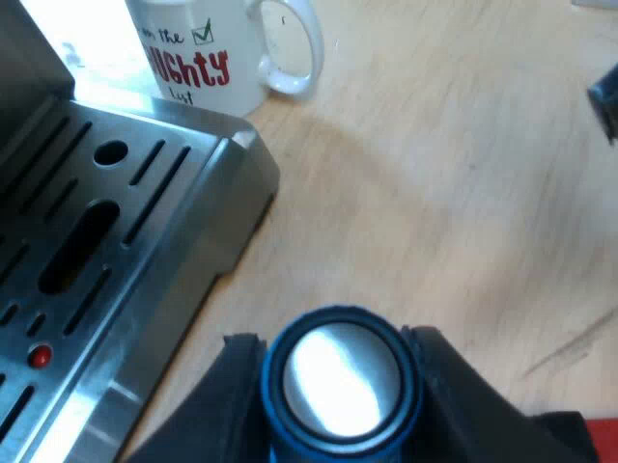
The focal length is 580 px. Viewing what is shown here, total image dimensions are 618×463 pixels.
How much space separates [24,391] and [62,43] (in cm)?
32.2

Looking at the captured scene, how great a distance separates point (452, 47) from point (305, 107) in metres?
0.12

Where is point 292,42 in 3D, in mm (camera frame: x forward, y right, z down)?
(446, -19, -154)

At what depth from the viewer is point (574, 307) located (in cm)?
30.5

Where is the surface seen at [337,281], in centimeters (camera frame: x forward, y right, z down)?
(32.6, 1.1, 2.0)

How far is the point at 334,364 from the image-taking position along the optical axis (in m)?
0.09

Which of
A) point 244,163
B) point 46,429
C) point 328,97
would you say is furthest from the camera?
point 328,97

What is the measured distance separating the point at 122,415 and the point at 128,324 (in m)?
0.04

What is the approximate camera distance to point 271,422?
0.09 m

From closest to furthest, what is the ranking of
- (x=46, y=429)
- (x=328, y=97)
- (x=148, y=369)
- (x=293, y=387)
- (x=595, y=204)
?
(x=293, y=387) → (x=46, y=429) → (x=148, y=369) → (x=595, y=204) → (x=328, y=97)

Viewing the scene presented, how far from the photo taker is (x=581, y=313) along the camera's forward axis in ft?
0.99

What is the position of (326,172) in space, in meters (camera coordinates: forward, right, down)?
(0.372, 0.006, -0.047)

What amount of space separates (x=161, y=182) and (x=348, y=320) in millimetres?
228

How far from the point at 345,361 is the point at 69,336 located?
202 millimetres

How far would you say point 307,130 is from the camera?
15.49 inches

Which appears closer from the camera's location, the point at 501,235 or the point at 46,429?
the point at 46,429

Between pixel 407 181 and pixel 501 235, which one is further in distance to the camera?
pixel 407 181

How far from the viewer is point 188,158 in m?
0.31

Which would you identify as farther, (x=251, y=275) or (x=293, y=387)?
(x=251, y=275)

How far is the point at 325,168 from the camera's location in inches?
14.70

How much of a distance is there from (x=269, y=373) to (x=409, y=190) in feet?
0.92

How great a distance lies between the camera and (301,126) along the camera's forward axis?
396mm

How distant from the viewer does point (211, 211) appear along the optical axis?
0.30m
